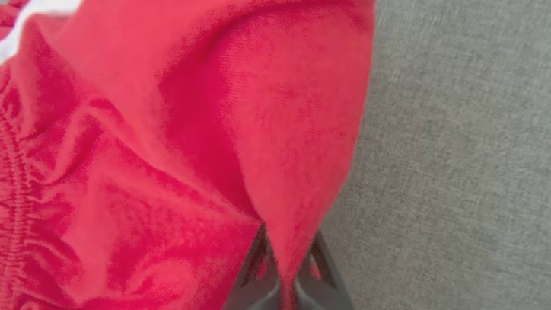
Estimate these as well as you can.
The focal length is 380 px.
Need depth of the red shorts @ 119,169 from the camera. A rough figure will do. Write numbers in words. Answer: Eleven centimetres.
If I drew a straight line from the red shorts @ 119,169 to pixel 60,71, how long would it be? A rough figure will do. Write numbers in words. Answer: Three centimetres.
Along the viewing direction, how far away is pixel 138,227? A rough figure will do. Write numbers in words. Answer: Eleven centimetres.
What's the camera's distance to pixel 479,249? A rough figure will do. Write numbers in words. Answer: Ten centimetres.
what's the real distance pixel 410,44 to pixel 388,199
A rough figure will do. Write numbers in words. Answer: Five centimetres.
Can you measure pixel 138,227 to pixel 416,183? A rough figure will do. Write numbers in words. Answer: Eight centimetres.
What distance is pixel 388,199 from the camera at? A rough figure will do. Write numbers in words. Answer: Eleven centimetres.
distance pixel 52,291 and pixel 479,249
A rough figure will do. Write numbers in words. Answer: Thirteen centimetres.
